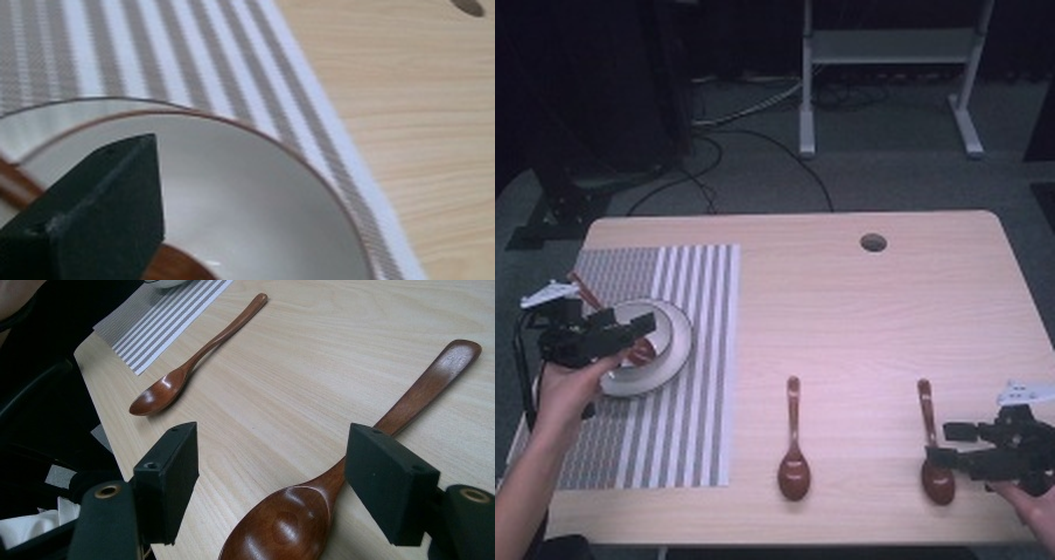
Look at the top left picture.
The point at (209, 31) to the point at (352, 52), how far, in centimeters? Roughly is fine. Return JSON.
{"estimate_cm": 11}
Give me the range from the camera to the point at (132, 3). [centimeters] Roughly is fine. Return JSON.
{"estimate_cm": 32}
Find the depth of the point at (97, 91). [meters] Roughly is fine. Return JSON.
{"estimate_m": 0.26}
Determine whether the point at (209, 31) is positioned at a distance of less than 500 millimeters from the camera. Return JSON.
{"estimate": true}
